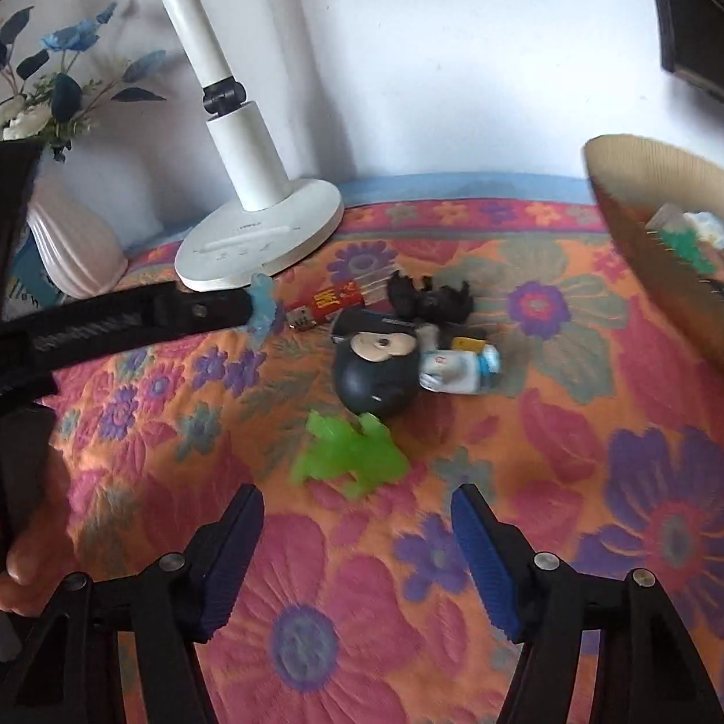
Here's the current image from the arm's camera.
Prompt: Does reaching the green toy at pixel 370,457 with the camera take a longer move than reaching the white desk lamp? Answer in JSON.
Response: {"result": "no"}

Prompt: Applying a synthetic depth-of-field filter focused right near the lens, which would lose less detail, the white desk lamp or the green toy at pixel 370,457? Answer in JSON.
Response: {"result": "the green toy"}

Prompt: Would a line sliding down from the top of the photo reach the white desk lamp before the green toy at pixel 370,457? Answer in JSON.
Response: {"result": "yes"}

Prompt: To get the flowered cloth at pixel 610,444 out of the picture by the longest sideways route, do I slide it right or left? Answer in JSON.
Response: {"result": "left"}

